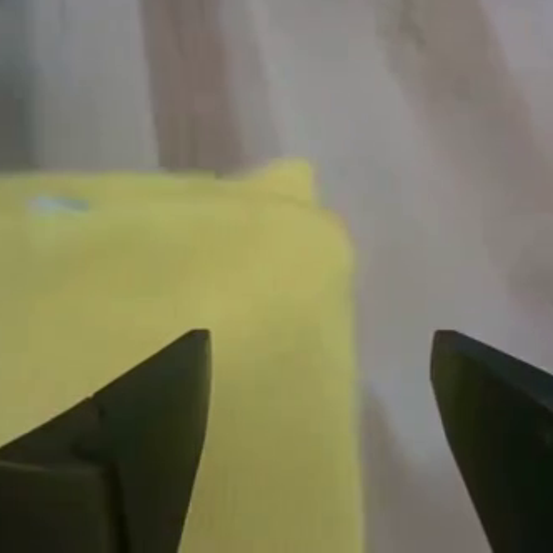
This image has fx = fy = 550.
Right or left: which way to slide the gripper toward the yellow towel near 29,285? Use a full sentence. Horizontally, the yellow towel near 29,285 is offset from the gripper to the left.
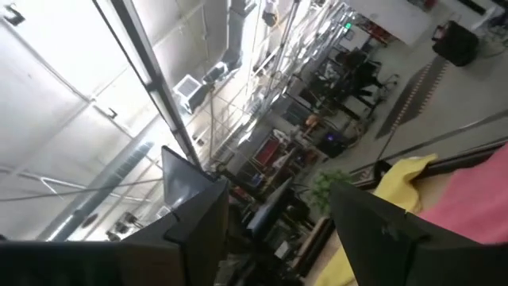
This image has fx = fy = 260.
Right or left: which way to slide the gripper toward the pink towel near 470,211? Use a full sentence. Horizontally, the pink towel near 470,211 is offset from the gripper to the right.
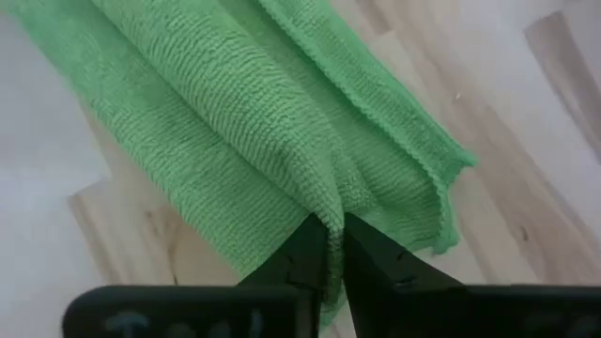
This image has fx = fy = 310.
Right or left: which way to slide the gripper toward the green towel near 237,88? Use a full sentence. Horizontally, the green towel near 237,88 is offset from the gripper to the left.
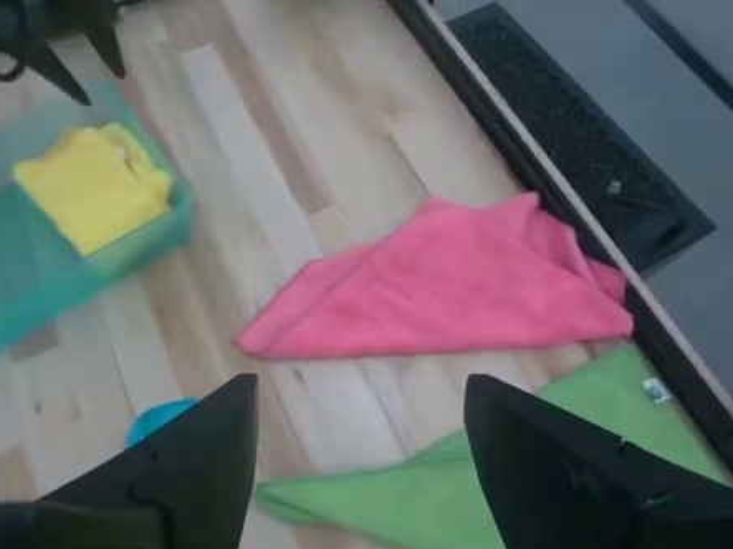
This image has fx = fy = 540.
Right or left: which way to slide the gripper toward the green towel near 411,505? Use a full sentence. Horizontally, the green towel near 411,505 is offset from the gripper to the right.
